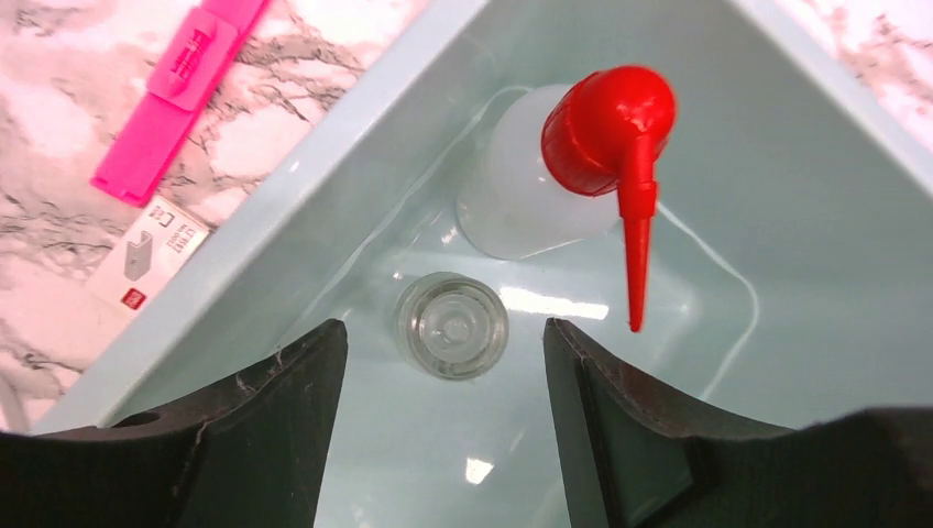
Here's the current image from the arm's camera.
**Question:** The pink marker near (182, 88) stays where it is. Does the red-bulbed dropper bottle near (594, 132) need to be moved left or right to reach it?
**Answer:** Left.

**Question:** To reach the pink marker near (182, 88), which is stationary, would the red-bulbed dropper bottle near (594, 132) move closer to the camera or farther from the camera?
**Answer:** Farther.

